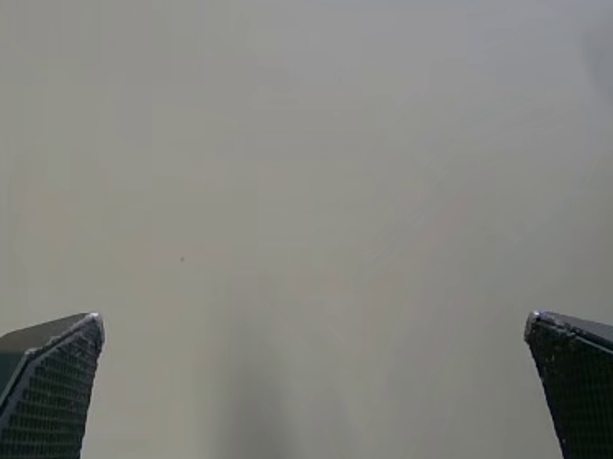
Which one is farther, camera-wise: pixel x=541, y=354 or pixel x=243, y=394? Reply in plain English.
That would be pixel x=243, y=394.

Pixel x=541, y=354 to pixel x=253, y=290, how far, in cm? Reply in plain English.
Looks like 8.4 centimeters.

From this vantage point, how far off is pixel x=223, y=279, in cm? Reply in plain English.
16.9 centimeters or so.

